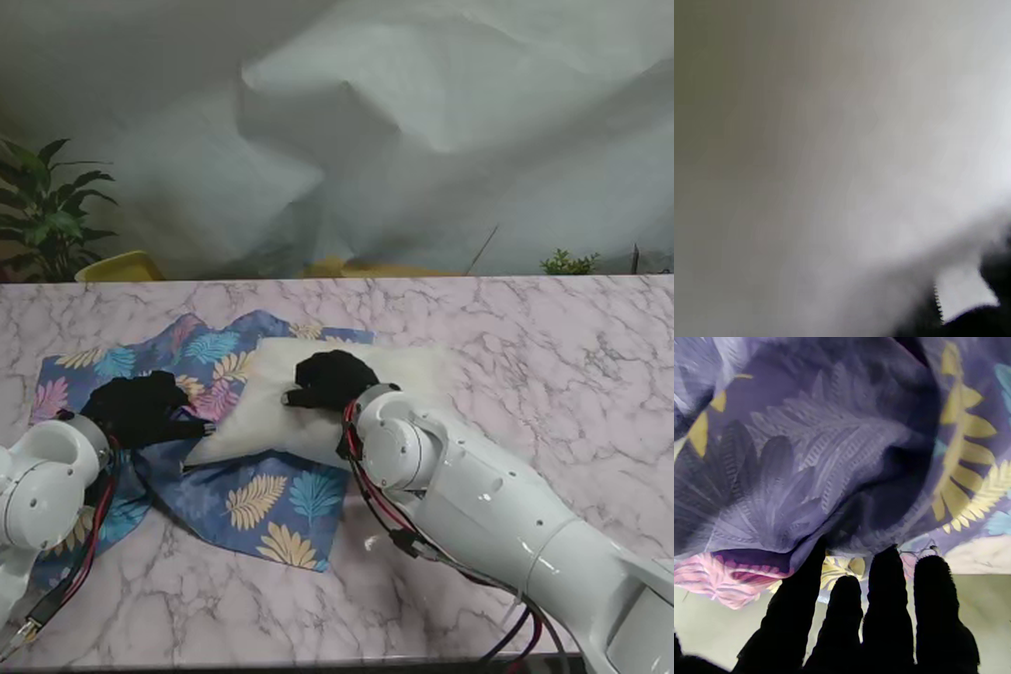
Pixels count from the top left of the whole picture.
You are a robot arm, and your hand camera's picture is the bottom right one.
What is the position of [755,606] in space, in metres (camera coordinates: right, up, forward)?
(-0.232, -0.270, 0.711)

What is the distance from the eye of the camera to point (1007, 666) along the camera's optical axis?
61.0cm

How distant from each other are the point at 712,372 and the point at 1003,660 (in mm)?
751

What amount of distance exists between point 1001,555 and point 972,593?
300 millimetres

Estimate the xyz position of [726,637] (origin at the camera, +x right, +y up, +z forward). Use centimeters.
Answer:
(-29.6, -33.4, 66.7)

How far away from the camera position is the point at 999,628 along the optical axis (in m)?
0.644

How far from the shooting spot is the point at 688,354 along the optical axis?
0.503 feet

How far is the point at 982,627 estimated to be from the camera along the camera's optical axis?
2.144 ft

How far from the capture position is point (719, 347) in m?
0.147

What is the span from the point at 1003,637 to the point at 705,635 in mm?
714

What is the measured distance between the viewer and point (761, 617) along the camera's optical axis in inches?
27.35

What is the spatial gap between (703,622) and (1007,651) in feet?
2.409

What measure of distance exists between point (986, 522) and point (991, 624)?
458 mm

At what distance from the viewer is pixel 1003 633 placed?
2.094 feet

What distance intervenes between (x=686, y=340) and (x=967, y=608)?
0.733 meters

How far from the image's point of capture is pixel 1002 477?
9.67 inches

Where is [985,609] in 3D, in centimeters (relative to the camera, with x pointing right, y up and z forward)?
(33.2, -24.4, 66.5)

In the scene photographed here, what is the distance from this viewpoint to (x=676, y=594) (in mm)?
747
